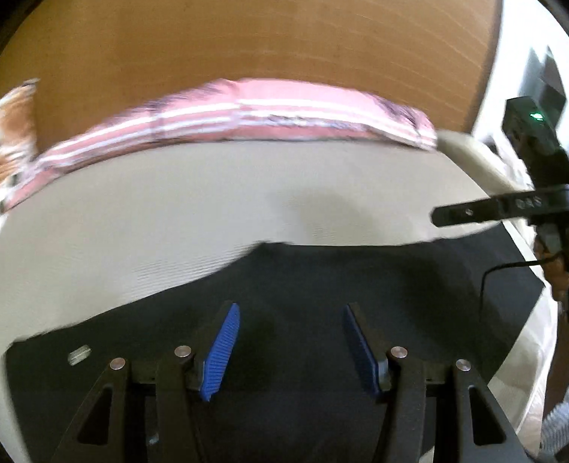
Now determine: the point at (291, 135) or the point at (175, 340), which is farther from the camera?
The point at (291, 135) is more distant.
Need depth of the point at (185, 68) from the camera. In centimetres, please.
Somewhere near 40.0 cm.
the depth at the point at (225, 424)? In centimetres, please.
11.9 cm, roughly.
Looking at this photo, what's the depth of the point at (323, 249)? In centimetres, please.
Depth: 24.3 cm.
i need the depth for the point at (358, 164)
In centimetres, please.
Around 39.8 cm.
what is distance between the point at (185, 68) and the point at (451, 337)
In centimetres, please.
Roughly 67.3 cm in a straight line.
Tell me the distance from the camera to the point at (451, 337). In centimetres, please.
18.6 cm from the camera.
